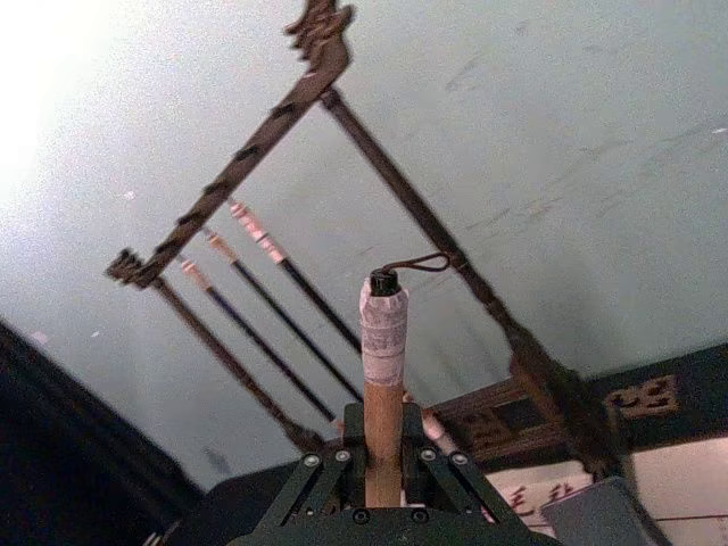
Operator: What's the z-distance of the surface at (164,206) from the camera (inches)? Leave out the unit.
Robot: 20.8
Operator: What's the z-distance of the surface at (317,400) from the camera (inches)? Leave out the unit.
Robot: 15.3
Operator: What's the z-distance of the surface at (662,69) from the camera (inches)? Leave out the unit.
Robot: 10.9
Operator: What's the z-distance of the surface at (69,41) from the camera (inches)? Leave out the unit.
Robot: 17.8
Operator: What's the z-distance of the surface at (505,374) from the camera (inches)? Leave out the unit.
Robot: 18.3
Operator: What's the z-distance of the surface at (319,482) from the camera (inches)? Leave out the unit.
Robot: 5.0
